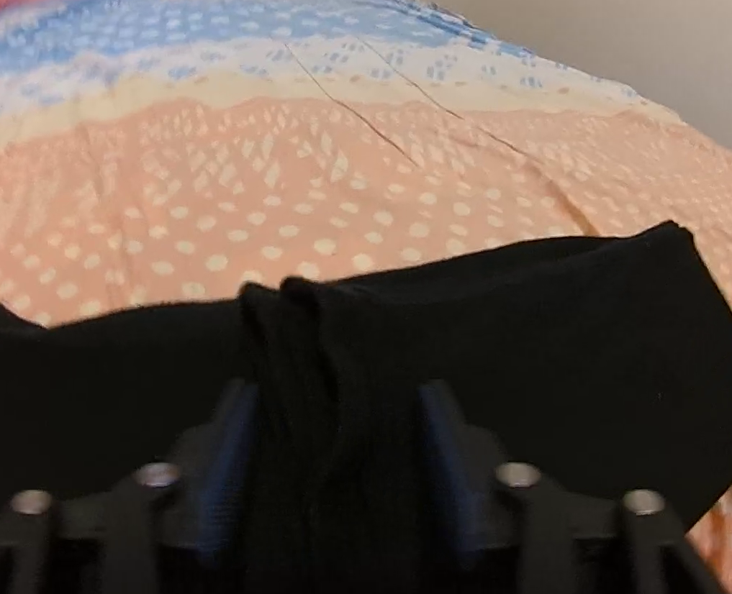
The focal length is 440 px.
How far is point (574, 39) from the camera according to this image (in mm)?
1368

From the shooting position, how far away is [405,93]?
0.398 metres

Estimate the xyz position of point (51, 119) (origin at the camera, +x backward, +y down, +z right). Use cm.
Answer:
(-28.3, -15.1, -26.7)

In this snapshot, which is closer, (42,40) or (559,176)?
(559,176)

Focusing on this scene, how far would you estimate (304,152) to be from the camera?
0.876 feet

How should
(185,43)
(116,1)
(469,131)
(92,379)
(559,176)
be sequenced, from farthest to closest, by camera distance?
(116,1) → (185,43) → (469,131) → (559,176) → (92,379)

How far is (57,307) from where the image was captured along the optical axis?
0.154 metres

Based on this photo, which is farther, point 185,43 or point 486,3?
point 486,3

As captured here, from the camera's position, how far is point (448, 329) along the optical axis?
0.151 metres

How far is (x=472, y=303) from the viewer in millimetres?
159

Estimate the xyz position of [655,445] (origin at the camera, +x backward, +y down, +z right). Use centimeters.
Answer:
(-13.6, 5.7, 11.2)

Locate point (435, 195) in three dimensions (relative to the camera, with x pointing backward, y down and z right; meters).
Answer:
(-0.248, -0.058, 0.041)

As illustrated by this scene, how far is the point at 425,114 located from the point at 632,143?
0.777ft

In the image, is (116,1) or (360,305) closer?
(360,305)

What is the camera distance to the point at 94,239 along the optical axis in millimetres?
185

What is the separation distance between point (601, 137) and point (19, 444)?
1.646ft

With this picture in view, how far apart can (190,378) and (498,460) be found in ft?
0.293

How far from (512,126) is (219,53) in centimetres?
32.3

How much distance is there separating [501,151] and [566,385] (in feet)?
0.714

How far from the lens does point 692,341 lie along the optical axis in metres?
0.169

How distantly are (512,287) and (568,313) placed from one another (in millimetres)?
26

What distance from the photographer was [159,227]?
0.642 ft

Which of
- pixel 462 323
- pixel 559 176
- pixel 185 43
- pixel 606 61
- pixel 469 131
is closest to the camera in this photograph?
pixel 462 323
